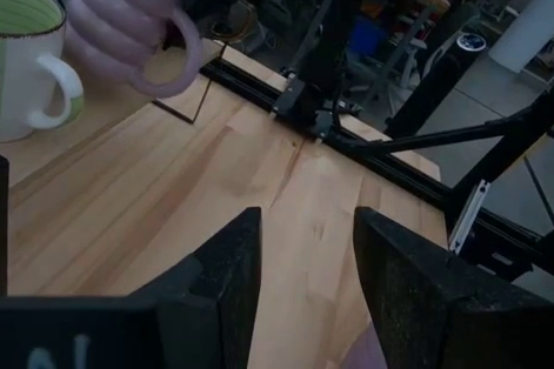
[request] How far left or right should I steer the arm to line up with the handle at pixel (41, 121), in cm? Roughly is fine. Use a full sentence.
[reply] The left/right gap between the gripper fingers and the handle at pixel (41, 121) measures 19cm to the left.
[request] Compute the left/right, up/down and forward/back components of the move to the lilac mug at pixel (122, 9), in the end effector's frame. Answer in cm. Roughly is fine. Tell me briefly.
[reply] Move 14cm to the left, 7cm up and 25cm forward.
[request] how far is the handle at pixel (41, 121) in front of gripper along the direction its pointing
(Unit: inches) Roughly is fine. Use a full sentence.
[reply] The approach depth from the fingertips to the handle at pixel (41, 121) is about 7in.
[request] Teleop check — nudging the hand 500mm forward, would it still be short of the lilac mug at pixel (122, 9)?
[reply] no
